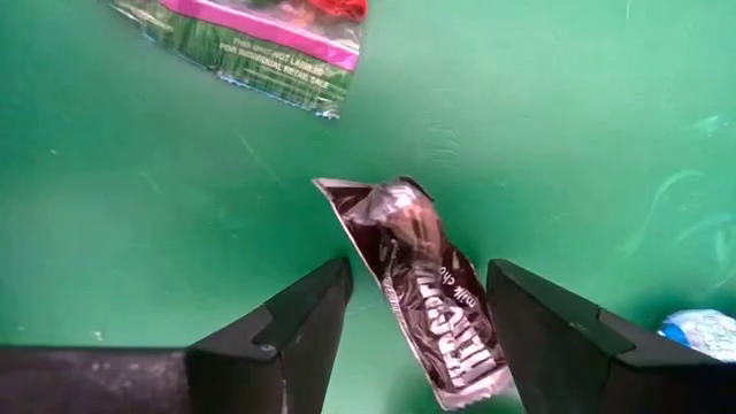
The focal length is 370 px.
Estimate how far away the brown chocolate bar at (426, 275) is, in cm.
10.5
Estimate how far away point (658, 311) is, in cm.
12.9
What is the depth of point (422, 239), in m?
0.100
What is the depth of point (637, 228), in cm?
12.1
